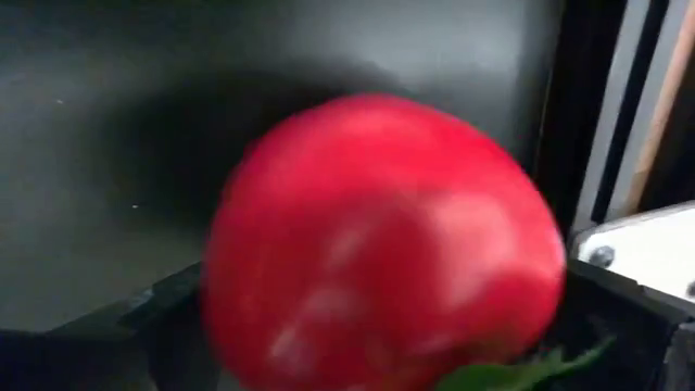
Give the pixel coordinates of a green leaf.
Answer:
(521,368)

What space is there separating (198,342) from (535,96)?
11.7 cm

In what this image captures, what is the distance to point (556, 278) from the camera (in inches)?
2.85

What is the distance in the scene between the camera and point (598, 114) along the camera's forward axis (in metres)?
0.10

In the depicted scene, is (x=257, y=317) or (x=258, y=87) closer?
(x=257, y=317)

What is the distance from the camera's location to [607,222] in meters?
0.12

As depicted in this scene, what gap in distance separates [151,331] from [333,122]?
0.164 ft

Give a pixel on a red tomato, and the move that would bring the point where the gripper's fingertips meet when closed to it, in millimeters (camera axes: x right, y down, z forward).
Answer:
[379,239], offset (-6, -11, -47)

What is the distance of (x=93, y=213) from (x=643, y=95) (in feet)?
0.52

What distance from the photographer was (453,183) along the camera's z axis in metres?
0.06

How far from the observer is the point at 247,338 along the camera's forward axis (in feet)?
0.21

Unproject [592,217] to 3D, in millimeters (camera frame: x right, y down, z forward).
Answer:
(82, 8, 120)

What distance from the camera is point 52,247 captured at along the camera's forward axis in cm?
9.5

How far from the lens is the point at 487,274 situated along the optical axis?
0.210ft

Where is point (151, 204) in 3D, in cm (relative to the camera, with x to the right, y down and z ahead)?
(-5.6, 0.2, 9.6)

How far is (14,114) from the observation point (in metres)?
0.08

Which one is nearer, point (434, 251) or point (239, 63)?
point (434, 251)

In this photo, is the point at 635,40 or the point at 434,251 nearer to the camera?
the point at 434,251

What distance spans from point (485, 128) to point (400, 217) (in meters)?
0.07
